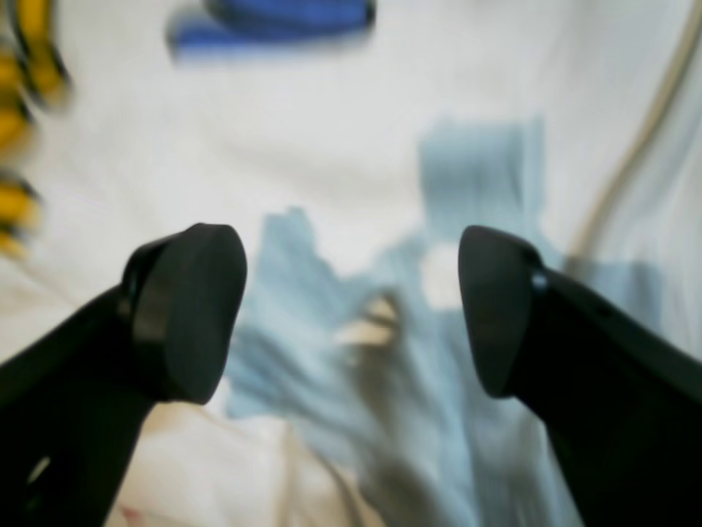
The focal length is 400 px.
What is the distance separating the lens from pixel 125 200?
0.161 metres

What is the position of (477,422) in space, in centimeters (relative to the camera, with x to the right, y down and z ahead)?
(4.9, 6.1, 15.6)

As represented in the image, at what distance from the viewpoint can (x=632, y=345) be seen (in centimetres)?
6.2

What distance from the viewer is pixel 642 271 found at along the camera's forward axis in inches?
5.71

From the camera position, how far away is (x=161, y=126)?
0.524 feet

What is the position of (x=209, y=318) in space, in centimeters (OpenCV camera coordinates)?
(-3.3, 1.3, 9.1)

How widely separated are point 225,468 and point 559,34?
21.0 centimetres

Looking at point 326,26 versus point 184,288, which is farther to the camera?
point 326,26

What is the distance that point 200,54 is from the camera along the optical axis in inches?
6.23

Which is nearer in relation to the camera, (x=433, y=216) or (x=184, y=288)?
(x=184, y=288)

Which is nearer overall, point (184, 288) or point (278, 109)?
point (184, 288)

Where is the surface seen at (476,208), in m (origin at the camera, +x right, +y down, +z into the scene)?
(0.046, -0.020, 0.148)

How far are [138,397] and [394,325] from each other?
9.5 cm

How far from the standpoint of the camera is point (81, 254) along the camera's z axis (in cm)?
16.3

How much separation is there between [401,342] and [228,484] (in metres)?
0.096

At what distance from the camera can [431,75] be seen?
0.482ft

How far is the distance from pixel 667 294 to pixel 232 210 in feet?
0.536

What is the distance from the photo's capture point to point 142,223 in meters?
0.160

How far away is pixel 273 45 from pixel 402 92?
53 mm

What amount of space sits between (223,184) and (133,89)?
0.182ft

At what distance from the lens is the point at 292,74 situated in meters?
0.154
